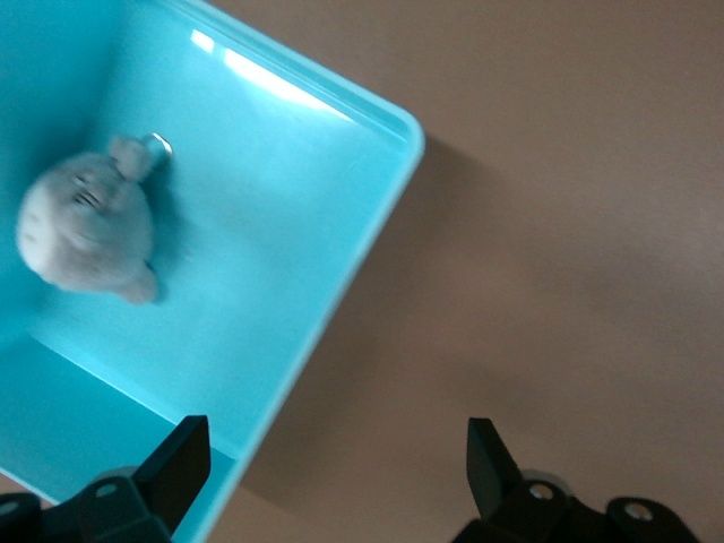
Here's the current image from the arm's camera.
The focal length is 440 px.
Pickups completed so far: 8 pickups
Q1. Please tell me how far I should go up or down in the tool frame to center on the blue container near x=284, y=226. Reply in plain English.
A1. Aligning the fingers with the blue container near x=284, y=226, as seen in the wrist camera, takes a vertical move of 84 mm up.

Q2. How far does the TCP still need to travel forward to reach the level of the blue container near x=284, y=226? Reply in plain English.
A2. In the gripper's forward direction, the gap from the tips to the blue container near x=284, y=226 measures 159 mm.

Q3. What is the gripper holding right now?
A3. The gripper isn't holding anything.

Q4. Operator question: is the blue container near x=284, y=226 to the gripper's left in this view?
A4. Yes.

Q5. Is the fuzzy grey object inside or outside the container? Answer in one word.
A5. Inside

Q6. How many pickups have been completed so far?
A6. 8 pickups

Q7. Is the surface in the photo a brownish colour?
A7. Yes, the surface is brown.

